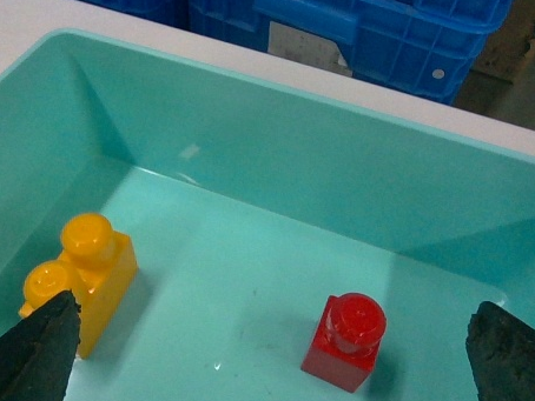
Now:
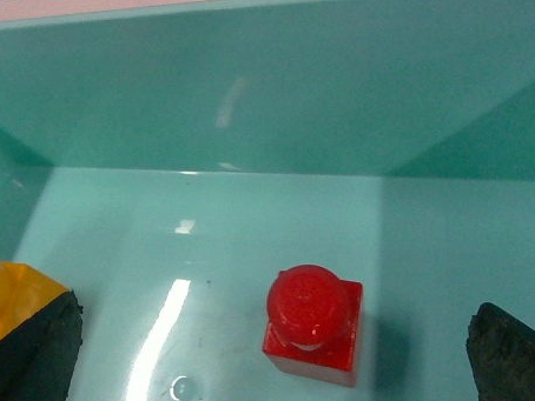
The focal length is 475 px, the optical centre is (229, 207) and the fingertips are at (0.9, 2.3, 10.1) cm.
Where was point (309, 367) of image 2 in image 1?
[337, 366]
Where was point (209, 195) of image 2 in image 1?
[260, 227]
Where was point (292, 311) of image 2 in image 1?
[351, 319]
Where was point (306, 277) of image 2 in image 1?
[363, 300]
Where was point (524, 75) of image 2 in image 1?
[515, 215]
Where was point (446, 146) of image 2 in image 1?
[444, 245]
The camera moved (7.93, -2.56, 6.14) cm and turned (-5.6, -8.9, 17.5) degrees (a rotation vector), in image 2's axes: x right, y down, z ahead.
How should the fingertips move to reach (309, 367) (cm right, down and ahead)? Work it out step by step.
Match in image 1: (337, 366)
Lens distortion: small
Without the rotation = (337, 366) rotated by (5.6, 8.9, -17.5) degrees = (451, 272)
Disparity in x = 451 - 309 = 142 px
Pixels from centre = 451 - 229 = 222 px
Depth = (focal length × move right - pixels from centre × move ahead) / disparity = (475 × 7.93 - 222 × 6.14) / 142 = (3766.75 - 1363.08) / 142 = 2403.67 / 142 = 16.9 cm
Right of the camera = (x - centre x) × depth / focal length = (309 - 229) × 16.9 / 475 = 2.8 cm
Down from the camera = (y - centre y) × depth / focal length = (367 - 207) × 16.9 / 475 = 5.7 cm
From the fingertips = (right, down, depth) - fingertips = (2.8, 5.7, 16.9) - (0.9, 2.3, 10.1) = (1.9, 3.4, 6.8) cm
Between the fingers? no
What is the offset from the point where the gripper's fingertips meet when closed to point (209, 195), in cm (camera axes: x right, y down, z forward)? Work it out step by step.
Match in image 1: (260, 227)
Lens distortion: small
Without the rotation = (260, 227) rotated by (5.6, 8.9, -17.5) degrees = (332, 159)
Disparity in x = 332 - 209 = 123 px
Pixels from centre = 332 - 229 = 103 px
Depth = (focal length × move right - pixels from centre × move ahead) / disparity = (475 × 7.93 - 103 × 6.14) / 123 = (3766.75 - 632.42) / 123 = 3134.33 / 123 = 25.5 cm
Right of the camera = (x - centre x) × depth / focal length = (209 - 229) × 25.5 / 475 = -1.1 cm
Down from the camera = (y - centre y) × depth / focal length = (195 - 207) × 25.5 / 475 = -0.6 cm
From the fingertips = (right, down, depth) - fingertips = (-1.1, -0.6, 25.5) - (0.9, 2.3, 10.1) = (-2.0, -2.9, 15.4) cm
Between the fingers? no
